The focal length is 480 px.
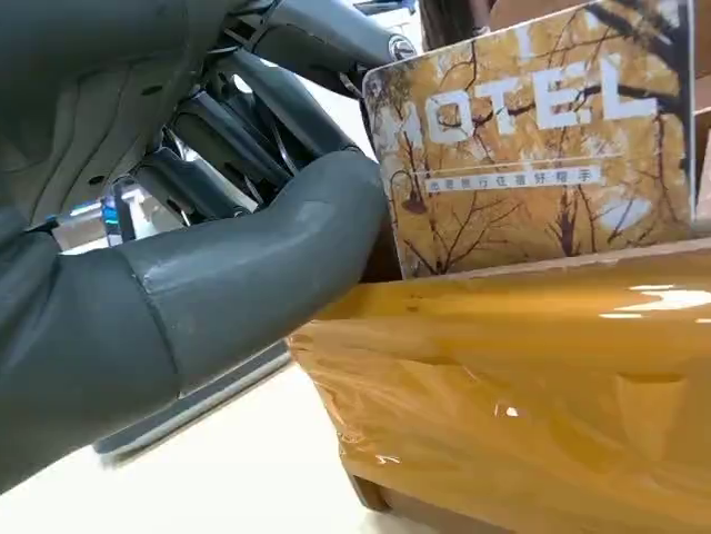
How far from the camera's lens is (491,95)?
7.8cm

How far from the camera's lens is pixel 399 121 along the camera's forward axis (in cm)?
9.0

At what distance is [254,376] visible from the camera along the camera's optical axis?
0.29 meters

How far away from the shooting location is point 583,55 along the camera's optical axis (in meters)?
0.07

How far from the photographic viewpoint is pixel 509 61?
0.07 metres

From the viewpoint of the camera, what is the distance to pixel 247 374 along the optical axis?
0.29 metres

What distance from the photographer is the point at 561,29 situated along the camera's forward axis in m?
0.07

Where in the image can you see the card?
(539, 134)

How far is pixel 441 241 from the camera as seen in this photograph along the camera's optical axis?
0.09 metres

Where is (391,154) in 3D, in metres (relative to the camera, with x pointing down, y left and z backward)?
(-0.022, -0.007, -0.094)
